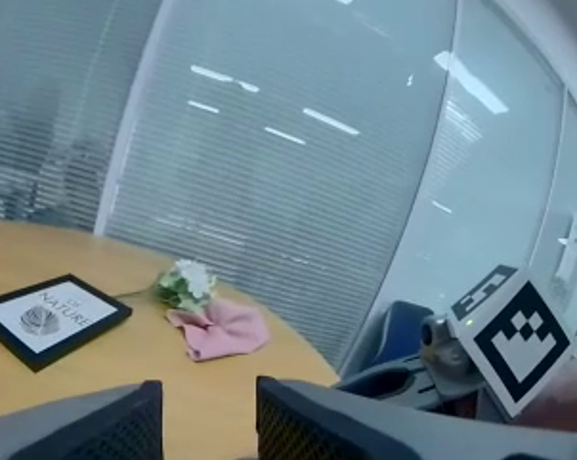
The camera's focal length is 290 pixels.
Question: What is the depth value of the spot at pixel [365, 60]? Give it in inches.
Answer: The depth is 38.1 in.

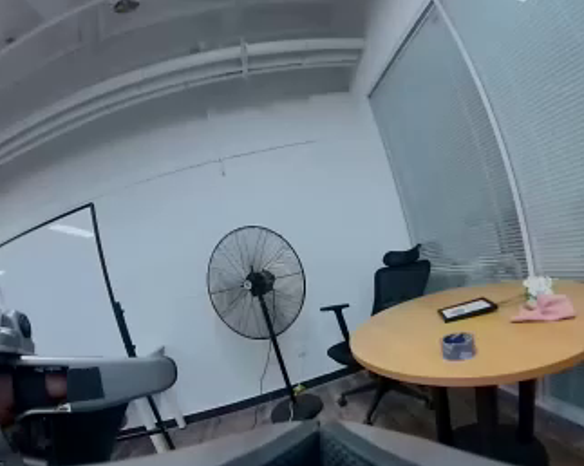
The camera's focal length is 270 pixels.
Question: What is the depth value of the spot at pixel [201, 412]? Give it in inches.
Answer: The depth is 75.4 in.

